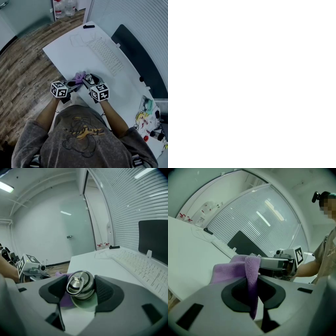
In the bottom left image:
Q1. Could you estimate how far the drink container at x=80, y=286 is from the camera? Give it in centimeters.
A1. 7

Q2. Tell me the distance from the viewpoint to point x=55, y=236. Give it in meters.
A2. 1.58

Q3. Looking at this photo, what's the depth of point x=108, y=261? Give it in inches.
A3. 13

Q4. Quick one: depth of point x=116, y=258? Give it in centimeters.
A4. 30

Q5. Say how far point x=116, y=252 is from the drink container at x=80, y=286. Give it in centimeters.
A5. 46

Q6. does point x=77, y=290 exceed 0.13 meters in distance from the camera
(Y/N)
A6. N.

